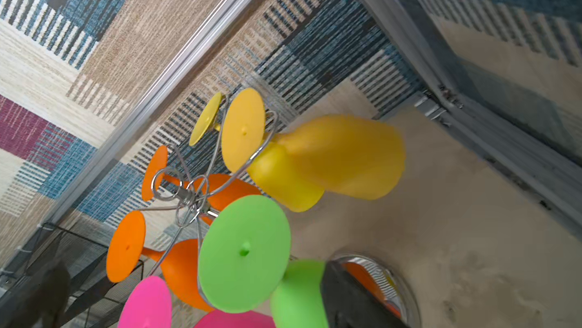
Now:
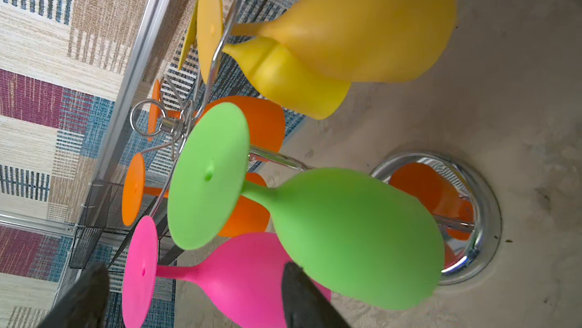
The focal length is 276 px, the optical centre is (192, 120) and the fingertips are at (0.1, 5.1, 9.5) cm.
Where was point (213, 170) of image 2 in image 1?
[250, 247]
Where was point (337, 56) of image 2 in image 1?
[328, 172]
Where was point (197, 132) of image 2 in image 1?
[231, 211]
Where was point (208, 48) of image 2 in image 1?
[237, 142]
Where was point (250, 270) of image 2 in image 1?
out of view
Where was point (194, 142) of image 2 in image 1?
[228, 219]
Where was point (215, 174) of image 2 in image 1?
[253, 251]
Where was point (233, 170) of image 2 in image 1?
[273, 255]
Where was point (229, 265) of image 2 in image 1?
out of view
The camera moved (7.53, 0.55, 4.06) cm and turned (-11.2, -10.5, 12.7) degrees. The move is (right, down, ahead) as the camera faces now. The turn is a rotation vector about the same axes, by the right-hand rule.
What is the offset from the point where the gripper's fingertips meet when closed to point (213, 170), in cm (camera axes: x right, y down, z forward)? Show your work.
In image 1: (250, 247)
Lens distortion: small
Corrected for the turn = (250, 247) rotated by (11.2, 10.5, -12.7) degrees = (321, 171)
Disparity in x = 321 − 213 = 108 px
Pixels from centre = 321 − 192 = 129 px
Depth = (focal length × move right − pixels from centre × move ahead) / disparity = (276 × 7.53 − 129 × 4.06) / 108 = (2078.28 − 523.74) / 108 = 1554.54 / 108 = 14.4 cm
Right of the camera ≈ 1.1 cm
Down from the camera ≈ 2.4 cm
Offset = (right, down, depth) − fingertips = (1.1, 2.4, 14.4) − (0.1, 5.1, 9.5) = (1.0, -2.7, 4.9) cm
Would the fingertips close on that exact spot? no
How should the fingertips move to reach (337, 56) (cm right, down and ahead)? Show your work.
In image 1: (328, 172)
Lens distortion: small
Corrected for the turn = (328, 172) rotated by (11.2, 10.5, -12.7) degrees = (400, 80)
Disparity in x = 400 − 337 = 63 px
Pixels from centre = 400 − 192 = 208 px
Depth = (focal length × move right − pixels from centre × move ahead) / disparity = (276 × 7.53 − 208 × 4.06) / 63 = (2078.28 − 844.48) / 63 = 1233.8 / 63 = 19.6 cm
Right of the camera ≈ 10.3 cm
Down from the camera ≈ -4.3 cm
Offset = (right, down, depth) − fingertips = (10.3, -4.3, 19.6) − (0.1, 5.1, 9.5) = (10.2, -9.4, 10.1) cm
Would the fingertips close on that exact spot? no
